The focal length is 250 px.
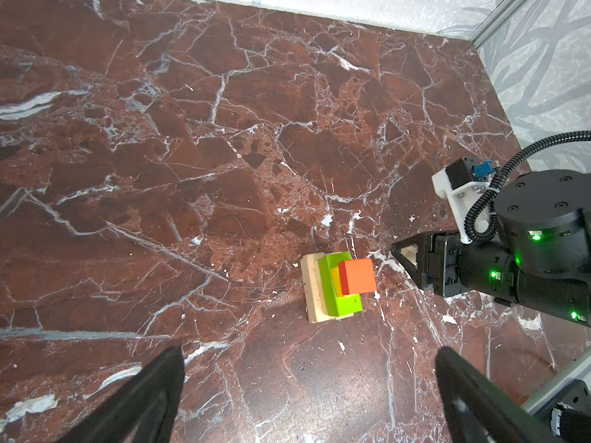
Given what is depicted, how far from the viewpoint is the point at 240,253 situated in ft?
1.032

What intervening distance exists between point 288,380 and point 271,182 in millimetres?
233

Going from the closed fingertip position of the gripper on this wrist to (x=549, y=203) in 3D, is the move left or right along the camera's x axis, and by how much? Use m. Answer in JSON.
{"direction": "right", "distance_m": 0.178}

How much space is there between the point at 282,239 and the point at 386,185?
203 millimetres

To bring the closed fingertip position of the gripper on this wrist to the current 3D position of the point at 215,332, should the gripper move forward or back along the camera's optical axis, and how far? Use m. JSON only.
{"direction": "forward", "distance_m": 0.190}

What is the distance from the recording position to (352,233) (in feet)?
1.204

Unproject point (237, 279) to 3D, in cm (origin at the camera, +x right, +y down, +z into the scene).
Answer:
(-6.8, 6.5, 30.6)

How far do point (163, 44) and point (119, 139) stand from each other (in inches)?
6.03

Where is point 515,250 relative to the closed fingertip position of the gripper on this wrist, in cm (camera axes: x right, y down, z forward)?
(17.5, -2.9, 9.8)

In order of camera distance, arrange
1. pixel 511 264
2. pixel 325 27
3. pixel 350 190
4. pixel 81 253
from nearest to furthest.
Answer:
pixel 511 264
pixel 81 253
pixel 350 190
pixel 325 27

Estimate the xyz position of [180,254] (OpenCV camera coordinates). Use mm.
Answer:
(-131, 36, 296)

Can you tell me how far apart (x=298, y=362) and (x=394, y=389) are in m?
0.139

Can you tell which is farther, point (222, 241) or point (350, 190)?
point (350, 190)

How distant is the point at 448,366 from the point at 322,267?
0.199m

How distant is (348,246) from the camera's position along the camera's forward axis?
0.359m

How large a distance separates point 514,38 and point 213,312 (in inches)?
34.79

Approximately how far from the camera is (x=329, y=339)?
0.316m

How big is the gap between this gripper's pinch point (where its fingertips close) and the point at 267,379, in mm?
227

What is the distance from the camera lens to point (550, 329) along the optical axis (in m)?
0.431

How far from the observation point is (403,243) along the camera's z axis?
0.335 m

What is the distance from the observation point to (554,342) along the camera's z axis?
1.396 feet

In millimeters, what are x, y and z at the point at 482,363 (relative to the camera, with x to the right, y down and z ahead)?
(293, 208, 369)

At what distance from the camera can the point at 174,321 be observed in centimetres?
27.6

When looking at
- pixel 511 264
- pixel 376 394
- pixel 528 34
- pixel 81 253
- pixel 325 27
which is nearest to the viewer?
pixel 511 264

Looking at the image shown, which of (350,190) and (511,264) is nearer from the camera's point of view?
(511,264)

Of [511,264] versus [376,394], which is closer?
[511,264]

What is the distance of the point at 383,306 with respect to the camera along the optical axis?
0.350 metres
